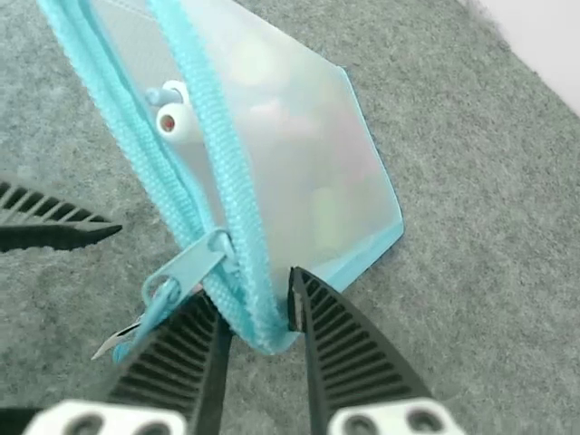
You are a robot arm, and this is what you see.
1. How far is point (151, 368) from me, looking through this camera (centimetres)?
It's 8.8 cm away.
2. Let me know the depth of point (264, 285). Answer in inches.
About 4.7 in.
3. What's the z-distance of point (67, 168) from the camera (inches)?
Around 9.4 in.
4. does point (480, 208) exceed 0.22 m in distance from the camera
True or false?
true
